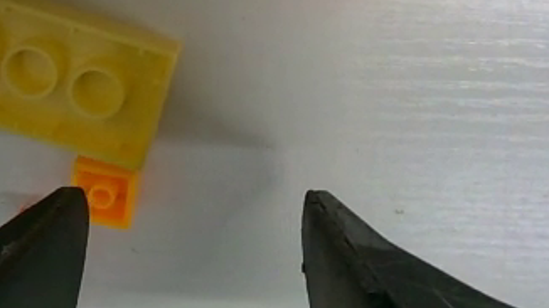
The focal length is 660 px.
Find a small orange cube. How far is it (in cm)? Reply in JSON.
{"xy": [108, 187], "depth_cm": 16.4}
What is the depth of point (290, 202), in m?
0.171
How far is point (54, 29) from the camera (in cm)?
15.1
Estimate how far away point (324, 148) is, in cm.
16.5
